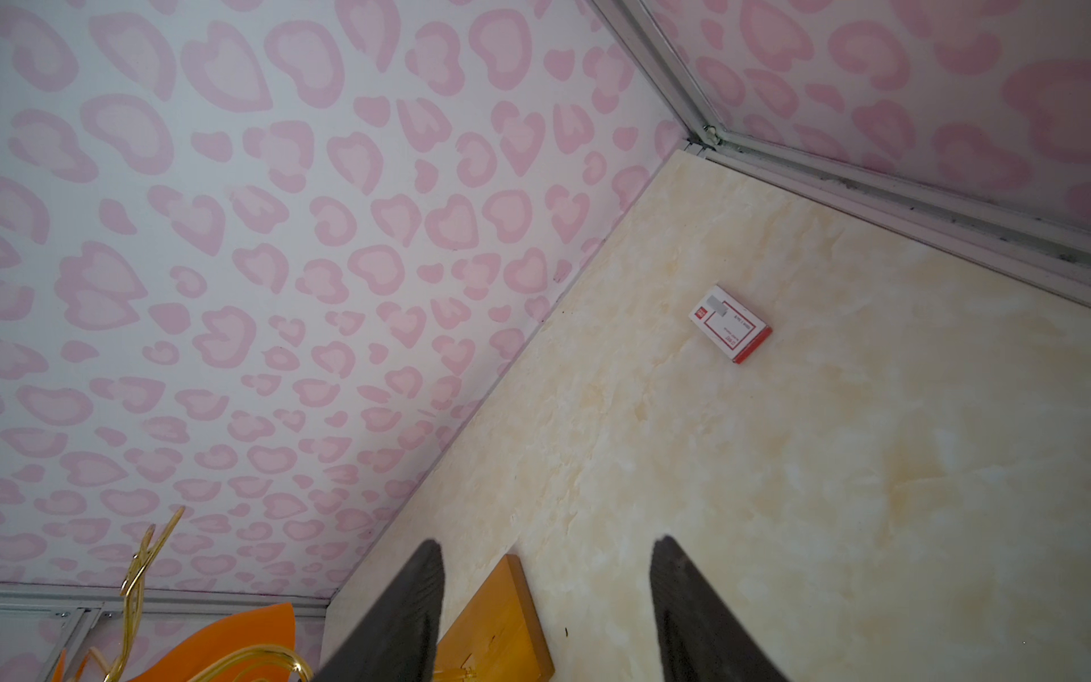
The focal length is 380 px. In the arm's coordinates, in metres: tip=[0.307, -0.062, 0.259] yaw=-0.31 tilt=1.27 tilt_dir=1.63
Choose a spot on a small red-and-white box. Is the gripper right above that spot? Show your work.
Small red-and-white box: at (721, 316)
Going straight down, the gripper lands at: (865, 612)
Error right in the image ≈ -0.018 m
Error up in the image ≈ 0.218 m
Image right, in the arm's axes = (cos(yaw), sin(yaw)) = (cos(-0.31), sin(-0.31)) = (0.952, -0.305)
Image up, in the arm's axes = (-sin(yaw), cos(yaw)) = (0.305, 0.952)
Move = error right * image right + error up * image up = -0.018 * (0.952, -0.305) + 0.218 * (0.305, 0.952) = (0.049, 0.213) m
New position = tip + move = (0.307, -0.062) + (0.049, 0.213) = (0.356, 0.151) m
Length of the move = sqrt(0.049^2 + 0.213^2) = 0.219 m
Lined up (within 0.02 m)? 0.219 >= 0.02, so no
